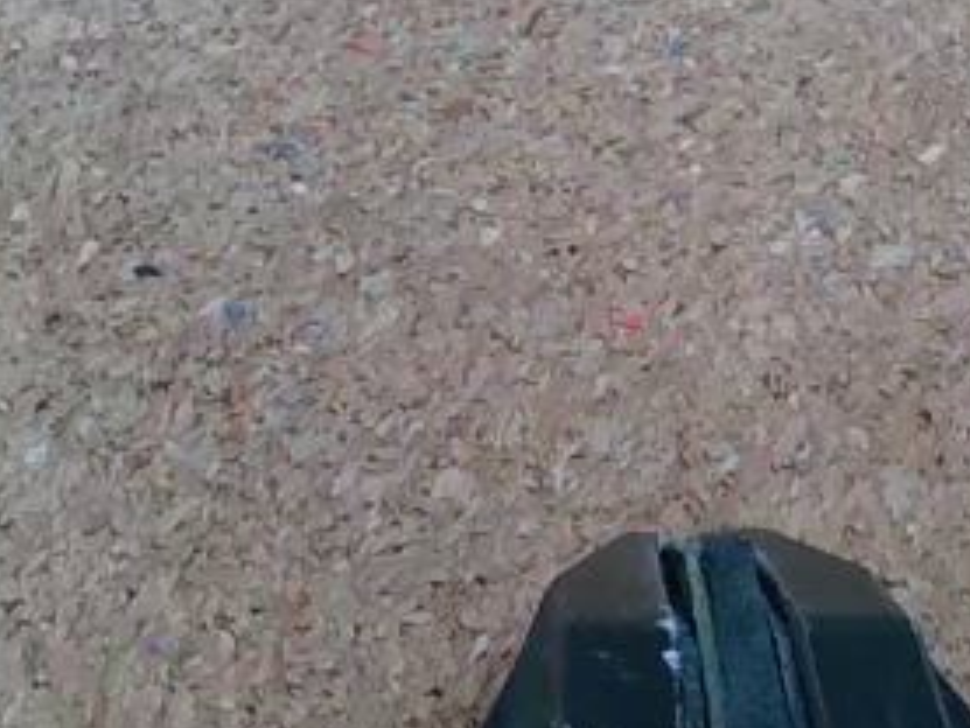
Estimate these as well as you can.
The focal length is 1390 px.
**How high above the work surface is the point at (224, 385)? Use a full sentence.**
The point at (224, 385) is 0.0 inches above the work surface.

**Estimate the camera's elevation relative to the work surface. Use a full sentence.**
The camera is 3.8 inches above the work surface.

